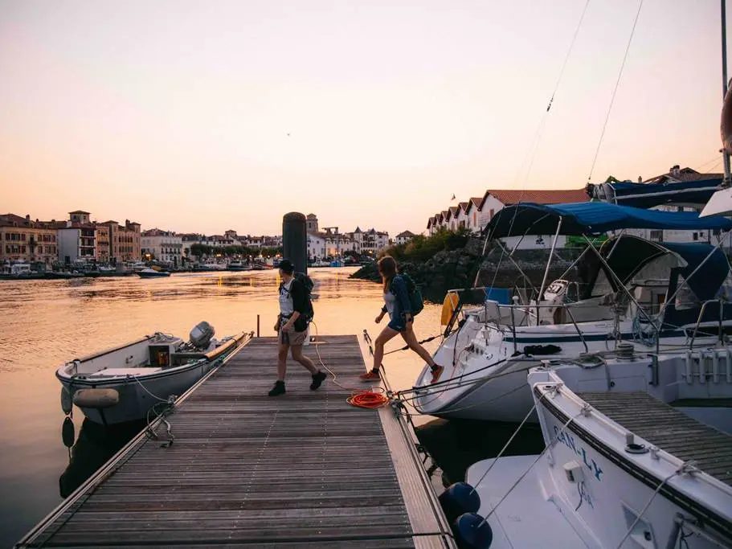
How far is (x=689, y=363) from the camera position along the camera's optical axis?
7.88m

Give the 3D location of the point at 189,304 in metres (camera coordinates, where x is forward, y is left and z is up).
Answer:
(41.69, 14.76, -2.48)

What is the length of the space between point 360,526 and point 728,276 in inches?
368

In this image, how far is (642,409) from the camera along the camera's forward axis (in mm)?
5809

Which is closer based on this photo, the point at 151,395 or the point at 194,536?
the point at 194,536

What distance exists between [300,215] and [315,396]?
23.9ft

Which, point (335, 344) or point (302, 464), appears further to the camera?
point (335, 344)

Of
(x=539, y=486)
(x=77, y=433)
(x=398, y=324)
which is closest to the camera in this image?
(x=539, y=486)

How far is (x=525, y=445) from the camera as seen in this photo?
907cm

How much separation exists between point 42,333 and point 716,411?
2760 cm

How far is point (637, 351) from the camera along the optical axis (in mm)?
8273

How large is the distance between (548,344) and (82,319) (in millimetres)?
30288

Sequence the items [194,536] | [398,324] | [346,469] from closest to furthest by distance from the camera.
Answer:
[194,536] → [346,469] → [398,324]

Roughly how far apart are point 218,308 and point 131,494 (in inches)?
1349

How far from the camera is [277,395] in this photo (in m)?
8.27

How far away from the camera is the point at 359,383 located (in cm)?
896

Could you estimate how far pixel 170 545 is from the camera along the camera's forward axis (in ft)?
13.0

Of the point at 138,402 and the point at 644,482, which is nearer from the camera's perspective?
the point at 644,482

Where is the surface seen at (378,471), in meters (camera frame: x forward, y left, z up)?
(5.35, -0.14, -2.11)

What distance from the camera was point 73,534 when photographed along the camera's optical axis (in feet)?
13.4

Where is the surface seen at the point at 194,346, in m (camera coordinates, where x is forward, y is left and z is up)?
(12.87, 4.43, -1.86)

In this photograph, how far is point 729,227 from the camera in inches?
370

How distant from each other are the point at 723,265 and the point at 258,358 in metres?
9.45
